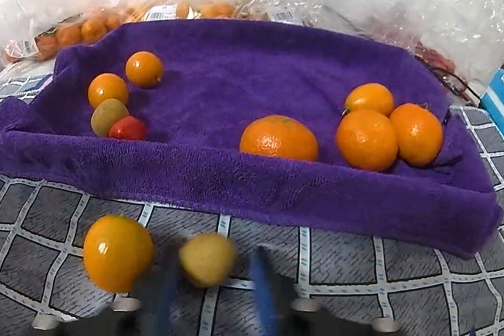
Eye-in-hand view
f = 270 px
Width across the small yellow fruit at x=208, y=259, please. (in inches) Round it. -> Around 1 in
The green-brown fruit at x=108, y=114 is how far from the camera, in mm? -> Around 165 mm
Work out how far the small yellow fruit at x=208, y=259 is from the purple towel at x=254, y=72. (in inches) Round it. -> Around 7 in
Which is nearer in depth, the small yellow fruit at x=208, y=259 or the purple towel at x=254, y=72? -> The small yellow fruit
